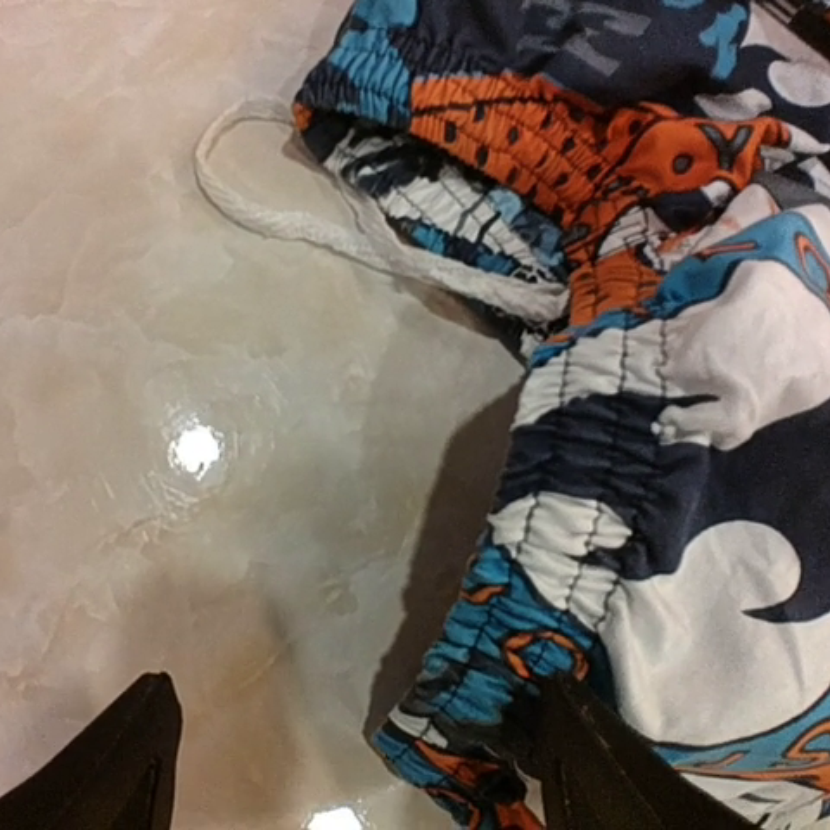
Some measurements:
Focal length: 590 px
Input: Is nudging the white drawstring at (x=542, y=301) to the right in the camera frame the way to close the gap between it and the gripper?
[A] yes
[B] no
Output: [B] no
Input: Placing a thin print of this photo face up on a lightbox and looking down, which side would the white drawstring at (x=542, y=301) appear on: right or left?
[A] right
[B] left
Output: [A] right
